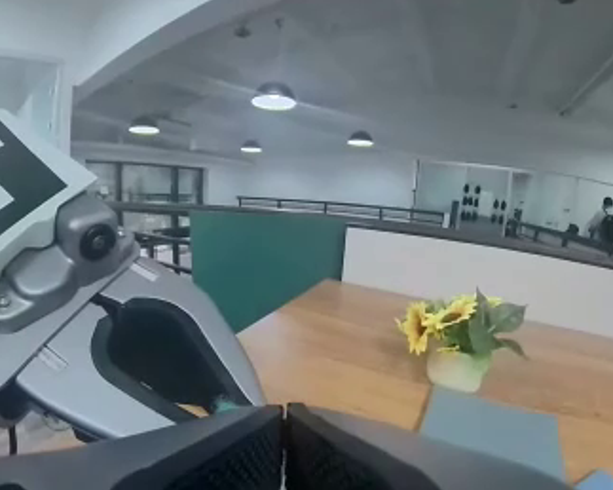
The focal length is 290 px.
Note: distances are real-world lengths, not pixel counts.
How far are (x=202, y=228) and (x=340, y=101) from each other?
170.53 inches

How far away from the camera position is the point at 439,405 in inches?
15.81

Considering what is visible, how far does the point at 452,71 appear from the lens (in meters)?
3.527

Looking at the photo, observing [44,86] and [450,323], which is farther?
[44,86]

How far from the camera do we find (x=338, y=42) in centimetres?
318.2

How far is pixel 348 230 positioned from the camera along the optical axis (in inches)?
39.58

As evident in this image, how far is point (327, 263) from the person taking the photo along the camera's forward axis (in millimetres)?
1055

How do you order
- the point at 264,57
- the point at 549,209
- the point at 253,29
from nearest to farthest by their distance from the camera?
the point at 253,29
the point at 264,57
the point at 549,209

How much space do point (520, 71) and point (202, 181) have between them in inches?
215.78

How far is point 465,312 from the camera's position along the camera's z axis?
433mm

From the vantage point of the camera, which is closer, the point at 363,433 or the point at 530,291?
the point at 363,433

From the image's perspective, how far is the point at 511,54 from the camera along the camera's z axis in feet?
9.439

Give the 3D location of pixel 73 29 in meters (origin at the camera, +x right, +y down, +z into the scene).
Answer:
(-2.128, -2.069, 1.848)

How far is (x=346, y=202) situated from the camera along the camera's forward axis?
18.729 feet

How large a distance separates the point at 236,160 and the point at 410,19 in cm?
371.2

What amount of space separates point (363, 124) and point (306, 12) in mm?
2615

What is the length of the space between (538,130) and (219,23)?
5.597m

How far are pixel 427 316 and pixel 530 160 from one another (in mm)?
5878

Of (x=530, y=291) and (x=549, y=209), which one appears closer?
(x=530, y=291)

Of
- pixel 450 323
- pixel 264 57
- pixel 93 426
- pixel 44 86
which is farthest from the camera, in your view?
pixel 264 57

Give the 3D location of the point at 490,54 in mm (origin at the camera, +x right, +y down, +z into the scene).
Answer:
(2361, -2440, 2994)

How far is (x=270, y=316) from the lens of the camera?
0.721 m

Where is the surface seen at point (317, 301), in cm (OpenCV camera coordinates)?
(3.5, 16.7, 84.6)
